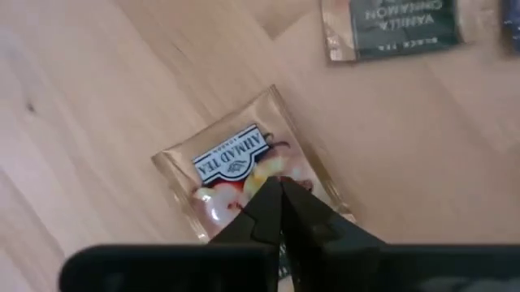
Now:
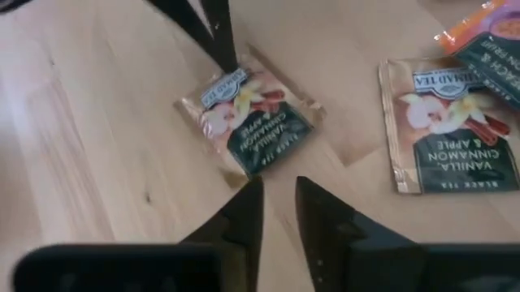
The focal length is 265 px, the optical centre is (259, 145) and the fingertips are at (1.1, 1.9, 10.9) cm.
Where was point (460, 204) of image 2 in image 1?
[397, 69]
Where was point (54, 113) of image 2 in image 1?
out of view
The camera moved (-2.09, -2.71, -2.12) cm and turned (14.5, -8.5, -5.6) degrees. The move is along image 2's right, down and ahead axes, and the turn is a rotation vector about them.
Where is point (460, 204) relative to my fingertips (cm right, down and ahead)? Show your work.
Match in image 1: (397, 69)
Lens distortion: small
Without the rotation = (397, 69) rotated by (-14.5, 8.5, 5.6) degrees = (450, 151)
Parallax in y = 151 - 204 = -53 px
Pixels from centre = 151 - 145 = 6 px
Depth = (focal length * move down - pixels from centre * move ahead) / parallax = (265 * (-2.71) - 6 * (-2.12)) / (-53) = (-718.15 - (-12.72)) / (-53) = -705.43 / (-53) = 13.3 cm
Right of the camera = (x - centre x) * depth / focal length = (460 - 259) * 13.3 / 265 = 10.1 cm
Down from the camera = (y - centre y) * depth / focal length = (204 - 145) * 13.3 / 265 = 3.0 cm
Offset = (right, down, depth) - fingertips = (10.1, 3.0, 13.3) - (1.1, 1.9, 10.9) = (9.0, 1.1, 2.4) cm
Between the fingers? no
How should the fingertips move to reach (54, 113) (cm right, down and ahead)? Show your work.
Match in image 1: out of view, so can't triangulate
Estimated depth ~ 19.9 cm
Right of the camera ~ -15.6 cm
Down from the camera ~ -2.4 cm
Offset = (right, down, depth) - fingertips = (-15.6, -2.4, 19.9) - (1.1, 1.9, 10.9) = (-16.7, -4.3, 9.0) cm
Between the fingers? no
